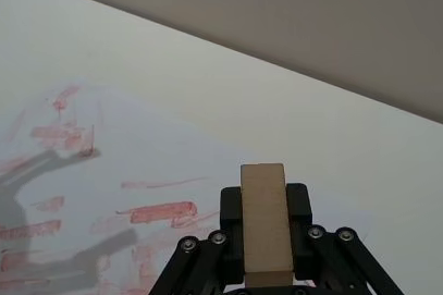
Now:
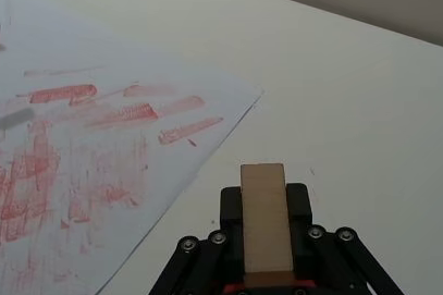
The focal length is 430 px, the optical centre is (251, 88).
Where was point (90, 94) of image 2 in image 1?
[191, 214]
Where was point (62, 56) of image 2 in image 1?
[158, 165]
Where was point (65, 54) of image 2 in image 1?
[161, 164]
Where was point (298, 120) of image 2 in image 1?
[411, 253]
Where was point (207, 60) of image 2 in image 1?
[305, 174]
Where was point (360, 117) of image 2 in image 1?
out of view
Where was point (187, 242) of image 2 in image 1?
on the gripper
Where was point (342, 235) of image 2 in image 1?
on the gripper
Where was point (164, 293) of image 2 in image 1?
on the gripper
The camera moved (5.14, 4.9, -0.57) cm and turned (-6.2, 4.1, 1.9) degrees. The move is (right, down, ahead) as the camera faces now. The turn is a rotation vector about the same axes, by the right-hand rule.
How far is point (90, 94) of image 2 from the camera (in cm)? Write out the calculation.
Same point in image 1: (191, 214)
Lens distortion: small
Corrected for the turn = (191, 214) rotated by (6.2, -4.1, -1.9) degrees = (165, 168)
Disparity in x = 165 - 90 = 75 px
Pixels from centre = 165 - 251 = -86 px
Depth = (focal length · move right - pixels from centre · move ahead) / disparity = (430 · 5.14 - (-86) · (-0.57)) / 75 = (2210.2 - 49.02) / 75 = 2161.18 / 75 = 28.8 cm
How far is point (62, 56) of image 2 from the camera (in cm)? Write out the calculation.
Same point in image 1: (158, 165)
Lens distortion: small
Corrected for the turn = (158, 165) rotated by (6.2, -4.1, -1.9) degrees = (129, 122)
Disparity in x = 129 - 62 = 67 px
Pixels from centre = 129 - 251 = -122 px
Depth = (focal length · move right - pixels from centre · move ahead) / disparity = (430 · 5.14 - (-122) · (-0.57)) / 67 = (2210.2 - 69.54) / 67 = 2140.66 / 67 = 32.0 cm
